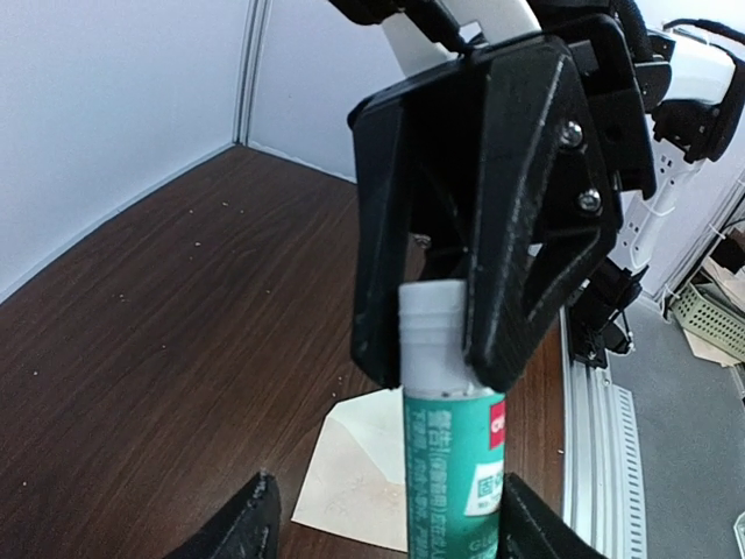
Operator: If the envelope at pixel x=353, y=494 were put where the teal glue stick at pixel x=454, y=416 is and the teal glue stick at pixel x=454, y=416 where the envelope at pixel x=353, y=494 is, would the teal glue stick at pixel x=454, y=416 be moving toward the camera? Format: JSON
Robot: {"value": "no"}
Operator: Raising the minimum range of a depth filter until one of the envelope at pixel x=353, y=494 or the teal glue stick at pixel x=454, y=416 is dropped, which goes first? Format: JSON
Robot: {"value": "the teal glue stick"}
